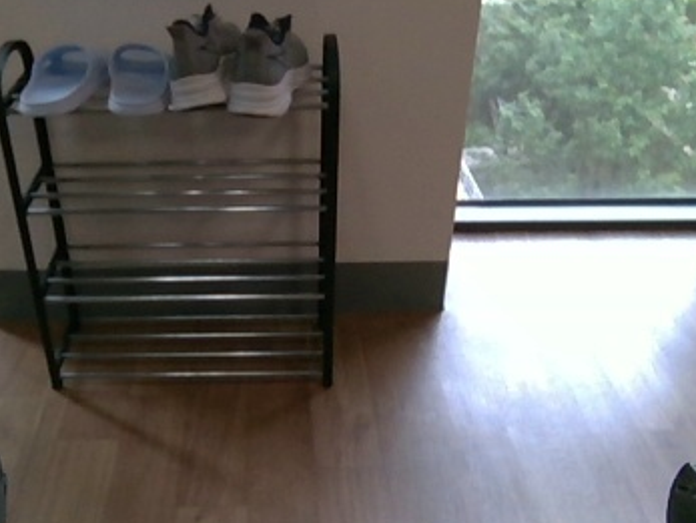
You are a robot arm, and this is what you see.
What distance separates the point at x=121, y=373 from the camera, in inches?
around 50.7 in
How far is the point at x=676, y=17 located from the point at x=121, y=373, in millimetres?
around 1290 mm
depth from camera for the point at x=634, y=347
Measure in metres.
around 1.444 m
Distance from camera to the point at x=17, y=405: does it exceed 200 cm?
no
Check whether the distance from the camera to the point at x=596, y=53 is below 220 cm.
yes
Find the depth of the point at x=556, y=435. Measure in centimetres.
around 122.4 cm
